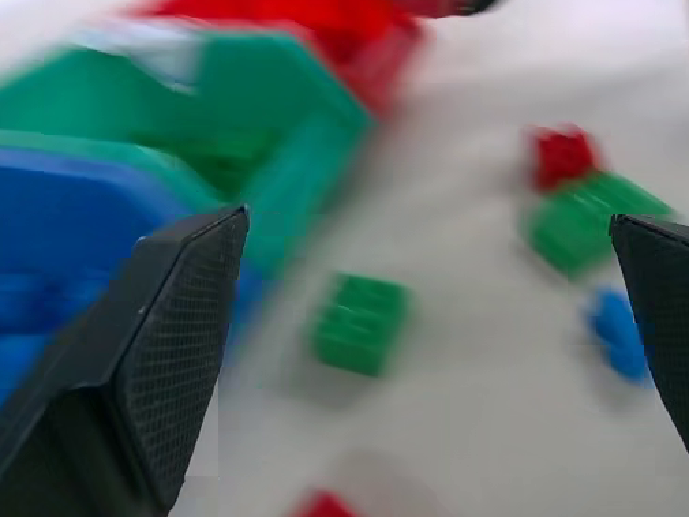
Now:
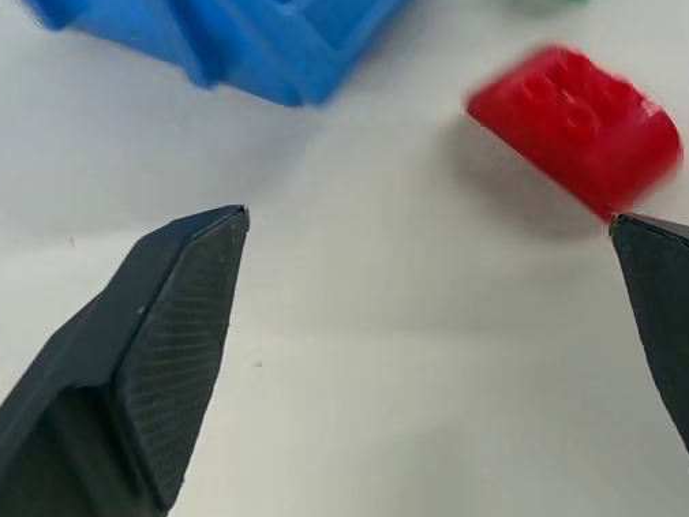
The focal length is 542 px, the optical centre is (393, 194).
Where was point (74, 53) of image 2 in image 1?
out of view
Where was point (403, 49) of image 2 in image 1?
hidden
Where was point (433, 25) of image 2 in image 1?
[218, 428]
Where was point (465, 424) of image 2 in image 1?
out of view
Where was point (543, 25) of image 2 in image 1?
[335, 421]
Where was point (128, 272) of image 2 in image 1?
on the gripper
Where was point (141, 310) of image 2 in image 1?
on the gripper
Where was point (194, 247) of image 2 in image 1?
on the gripper
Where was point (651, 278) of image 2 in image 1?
on the gripper
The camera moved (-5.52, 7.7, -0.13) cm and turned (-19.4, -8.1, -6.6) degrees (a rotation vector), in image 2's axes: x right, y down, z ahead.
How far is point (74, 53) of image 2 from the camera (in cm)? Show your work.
In image 1: out of view, so can't triangulate
Estimated depth ~ 24.7 cm
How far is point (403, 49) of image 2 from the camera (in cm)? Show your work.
In image 1: hidden, so can't triangulate
Estimated depth ~ 21.1 cm
